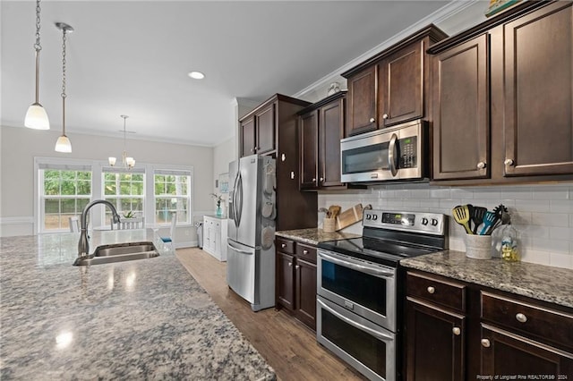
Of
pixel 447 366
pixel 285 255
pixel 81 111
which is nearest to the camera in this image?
pixel 447 366

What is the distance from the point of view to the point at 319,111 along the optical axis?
2854 mm

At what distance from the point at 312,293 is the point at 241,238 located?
113cm

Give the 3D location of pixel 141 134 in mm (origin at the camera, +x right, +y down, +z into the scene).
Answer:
(-3229, -1242, 5770)

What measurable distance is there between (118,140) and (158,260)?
5.37 meters

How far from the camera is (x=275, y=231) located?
299 cm

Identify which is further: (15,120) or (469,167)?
(15,120)

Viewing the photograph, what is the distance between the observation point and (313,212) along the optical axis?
10.7 feet

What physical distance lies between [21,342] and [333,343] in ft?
6.44

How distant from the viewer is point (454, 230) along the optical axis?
1.97 metres

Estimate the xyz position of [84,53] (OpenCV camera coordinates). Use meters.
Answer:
(-1.98, -1.35, 2.55)

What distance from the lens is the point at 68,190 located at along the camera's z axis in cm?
525

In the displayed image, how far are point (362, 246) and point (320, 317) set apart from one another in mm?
719

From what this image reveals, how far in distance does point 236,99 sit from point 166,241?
2916 mm

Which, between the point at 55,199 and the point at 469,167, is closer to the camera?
the point at 469,167

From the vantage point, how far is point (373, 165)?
2129 millimetres

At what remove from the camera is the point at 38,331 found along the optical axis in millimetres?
728

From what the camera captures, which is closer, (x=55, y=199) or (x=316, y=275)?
(x=316, y=275)

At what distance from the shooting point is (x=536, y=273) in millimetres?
1391

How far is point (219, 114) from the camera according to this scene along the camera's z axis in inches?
177

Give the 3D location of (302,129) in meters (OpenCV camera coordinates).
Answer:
(0.19, -0.73, 3.09)

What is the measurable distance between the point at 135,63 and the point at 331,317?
10.4 ft

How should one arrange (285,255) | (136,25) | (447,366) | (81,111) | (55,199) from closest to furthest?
1. (447,366)
2. (136,25)
3. (285,255)
4. (81,111)
5. (55,199)
